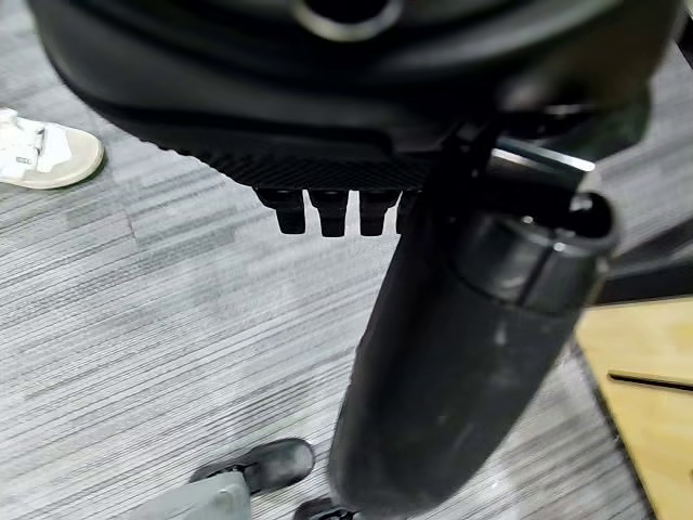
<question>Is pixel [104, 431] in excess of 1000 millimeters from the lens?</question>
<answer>Nope</answer>
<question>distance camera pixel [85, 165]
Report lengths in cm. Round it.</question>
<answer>The camera is 60 centimeters from pixel [85, 165].</answer>
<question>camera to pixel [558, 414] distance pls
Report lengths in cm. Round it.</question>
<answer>It's about 59 centimeters away.</answer>
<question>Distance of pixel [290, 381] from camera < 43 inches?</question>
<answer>Yep</answer>
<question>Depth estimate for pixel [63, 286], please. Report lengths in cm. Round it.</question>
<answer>56 centimeters or so.</answer>
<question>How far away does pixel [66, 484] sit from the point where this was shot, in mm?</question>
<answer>513 millimeters, roughly.</answer>
